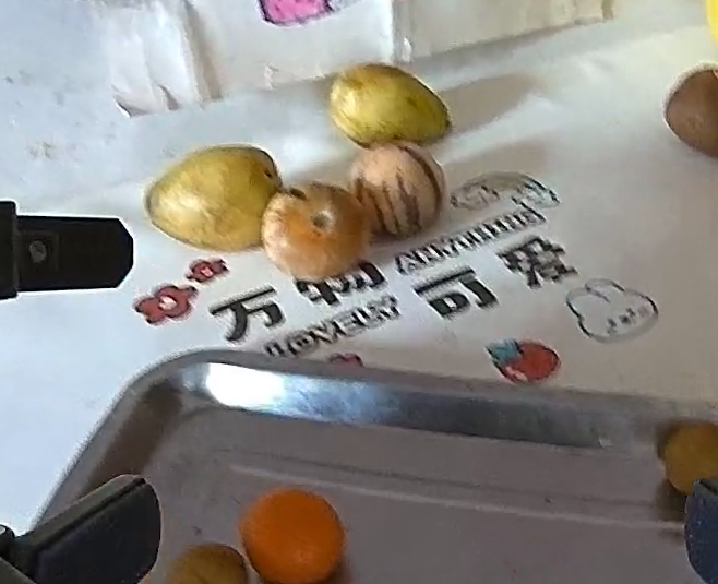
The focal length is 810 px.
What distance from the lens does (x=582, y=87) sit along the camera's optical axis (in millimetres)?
552

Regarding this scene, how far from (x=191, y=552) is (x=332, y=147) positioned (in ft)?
1.019

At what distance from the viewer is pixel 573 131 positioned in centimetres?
50.6

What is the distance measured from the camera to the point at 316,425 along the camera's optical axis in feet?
1.082

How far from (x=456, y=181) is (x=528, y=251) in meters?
0.079

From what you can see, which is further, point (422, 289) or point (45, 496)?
point (422, 289)

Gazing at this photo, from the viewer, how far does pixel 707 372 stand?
0.329 m

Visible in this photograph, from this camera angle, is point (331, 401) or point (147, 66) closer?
point (331, 401)

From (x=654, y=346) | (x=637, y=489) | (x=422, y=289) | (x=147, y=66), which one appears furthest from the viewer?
(x=147, y=66)

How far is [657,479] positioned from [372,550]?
11.0 centimetres

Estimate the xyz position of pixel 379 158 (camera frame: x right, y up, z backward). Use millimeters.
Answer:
(10, 68, -415)

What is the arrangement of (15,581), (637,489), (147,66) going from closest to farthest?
(15,581), (637,489), (147,66)

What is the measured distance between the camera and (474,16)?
539 mm

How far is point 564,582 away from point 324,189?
8.55 inches

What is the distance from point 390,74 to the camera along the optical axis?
0.480m

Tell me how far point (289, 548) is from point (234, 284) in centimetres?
18.3

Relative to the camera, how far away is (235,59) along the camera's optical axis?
1.591ft

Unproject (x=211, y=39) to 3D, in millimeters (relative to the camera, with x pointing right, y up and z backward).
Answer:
(-91, 152, -475)

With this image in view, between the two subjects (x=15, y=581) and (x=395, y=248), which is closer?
(x=15, y=581)

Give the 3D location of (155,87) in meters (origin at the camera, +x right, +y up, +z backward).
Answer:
(-0.122, 0.120, -0.464)

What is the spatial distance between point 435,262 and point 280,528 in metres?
0.187

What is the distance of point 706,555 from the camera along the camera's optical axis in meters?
0.114

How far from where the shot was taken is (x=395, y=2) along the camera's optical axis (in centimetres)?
50.9
